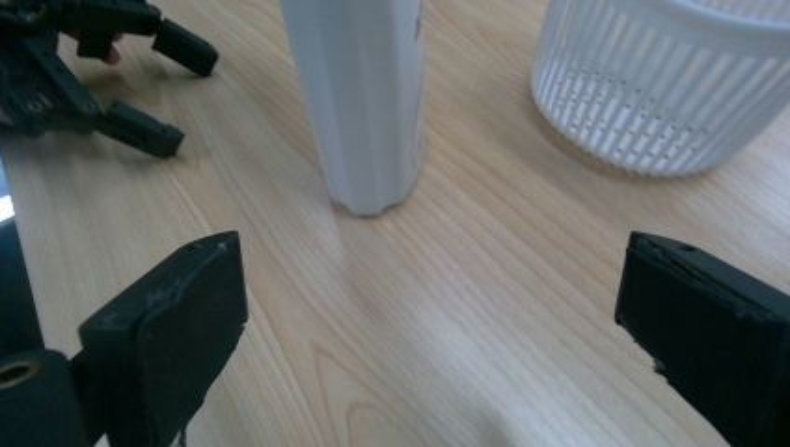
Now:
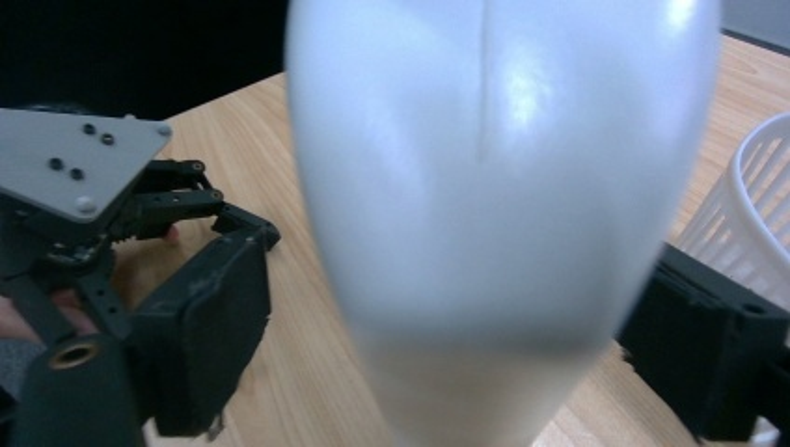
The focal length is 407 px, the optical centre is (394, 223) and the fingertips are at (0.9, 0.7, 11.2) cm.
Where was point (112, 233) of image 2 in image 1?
[52, 7]
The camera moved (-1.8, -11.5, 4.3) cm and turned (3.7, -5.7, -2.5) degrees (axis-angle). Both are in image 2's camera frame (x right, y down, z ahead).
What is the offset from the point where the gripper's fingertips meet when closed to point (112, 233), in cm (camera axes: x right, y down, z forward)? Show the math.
Match in image 1: (52, 7)
Lens distortion: small
Without the rotation = (52, 7) rotated by (-3.7, 5.7, 2.5) degrees = (133, 41)
Shift in y = 41 − 233 = -192 px
Pixels from centre = 41 − 223 = -182 px
Depth = (focal length × move down − pixels from centre × move ahead) / shift = (407 × (-11.5) − (-182) × 4.3) / (-192) = (-4680.5 − (-782.6)) / (-192) = -3897.9 / (-192) = 20.3 cm
Right of the camera = (x − centre x) × depth / focal length = (112 − 394) × 20.3 / 407 = -14.1 cm
Down from the camera = (y − centre y) × depth / focal length = (233 − 223) × 20.3 / 407 = 0.5 cm
From the fingertips = (right, down, depth) − fingertips = (-14.1, 0.5, 20.3) − (0.9, 0.7, 11.2) = (-15.0, -0.2, 9.1) cm
Between the fingers? no
